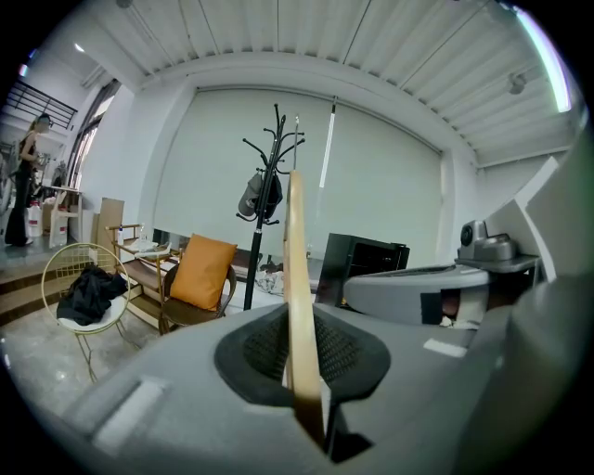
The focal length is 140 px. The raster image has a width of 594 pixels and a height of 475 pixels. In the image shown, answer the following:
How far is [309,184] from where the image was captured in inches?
49.77

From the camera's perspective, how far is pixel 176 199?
119.4 cm

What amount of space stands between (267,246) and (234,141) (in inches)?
44.50

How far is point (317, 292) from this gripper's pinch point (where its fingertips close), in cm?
107.3

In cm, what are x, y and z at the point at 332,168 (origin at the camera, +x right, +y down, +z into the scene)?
(35.1, -66.8, 127.1)

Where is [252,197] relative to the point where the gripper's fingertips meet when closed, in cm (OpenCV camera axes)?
(-27.4, -29.1, 69.9)

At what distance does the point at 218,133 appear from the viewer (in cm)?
118.2

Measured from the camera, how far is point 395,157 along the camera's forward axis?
4.332ft

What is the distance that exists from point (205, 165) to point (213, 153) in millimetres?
148

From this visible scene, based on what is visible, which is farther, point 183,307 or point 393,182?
point 393,182

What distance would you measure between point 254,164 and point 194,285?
1.157 m

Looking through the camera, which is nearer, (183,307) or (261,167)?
(183,307)

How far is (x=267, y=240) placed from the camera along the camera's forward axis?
1.259 metres

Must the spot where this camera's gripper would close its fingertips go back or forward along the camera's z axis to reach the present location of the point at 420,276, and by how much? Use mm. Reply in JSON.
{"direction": "back", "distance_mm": 42}

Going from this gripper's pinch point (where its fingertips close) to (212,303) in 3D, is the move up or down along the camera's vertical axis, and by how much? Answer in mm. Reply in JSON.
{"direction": "down", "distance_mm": 420}

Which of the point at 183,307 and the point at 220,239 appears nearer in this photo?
the point at 183,307

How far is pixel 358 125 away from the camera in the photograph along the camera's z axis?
127.0cm

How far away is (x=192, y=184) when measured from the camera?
1200 millimetres

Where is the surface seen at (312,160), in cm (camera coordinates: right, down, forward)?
(14.9, -73.1, 125.4)

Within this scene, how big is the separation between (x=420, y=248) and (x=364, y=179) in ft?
3.711

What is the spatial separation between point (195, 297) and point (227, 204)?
851 mm

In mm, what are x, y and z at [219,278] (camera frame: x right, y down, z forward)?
(-569, 313, 932)

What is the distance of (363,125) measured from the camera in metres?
1.274

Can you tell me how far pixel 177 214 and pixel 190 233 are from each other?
0.263m

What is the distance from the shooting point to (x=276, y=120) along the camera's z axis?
1.210 meters
